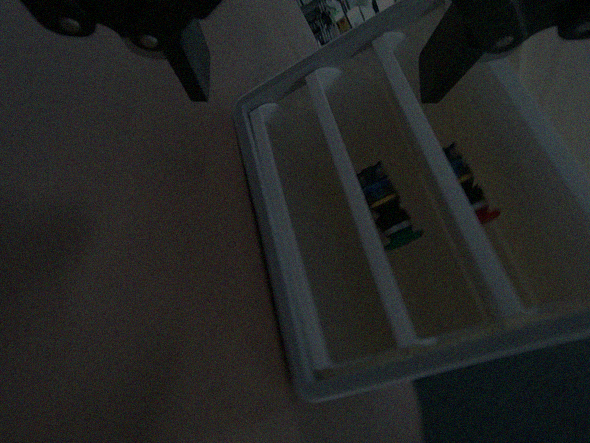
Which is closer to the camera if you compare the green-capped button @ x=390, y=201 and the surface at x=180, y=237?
the surface at x=180, y=237

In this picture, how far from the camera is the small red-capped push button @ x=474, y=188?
322 mm

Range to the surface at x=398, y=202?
335 mm

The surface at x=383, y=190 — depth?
325 mm

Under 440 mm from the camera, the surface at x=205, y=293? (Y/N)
Y

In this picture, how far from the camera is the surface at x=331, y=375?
257 mm

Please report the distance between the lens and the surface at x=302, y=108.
380 mm

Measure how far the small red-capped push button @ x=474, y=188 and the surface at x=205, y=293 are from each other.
252 mm

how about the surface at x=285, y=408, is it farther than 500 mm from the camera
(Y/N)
N

